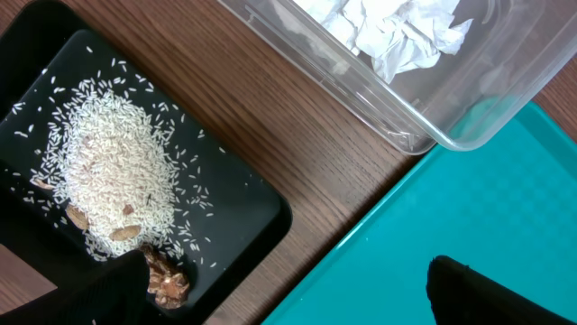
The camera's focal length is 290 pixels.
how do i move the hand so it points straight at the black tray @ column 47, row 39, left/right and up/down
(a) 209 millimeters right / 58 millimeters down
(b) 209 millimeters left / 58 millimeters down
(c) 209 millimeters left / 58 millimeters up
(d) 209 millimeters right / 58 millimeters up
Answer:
(c)
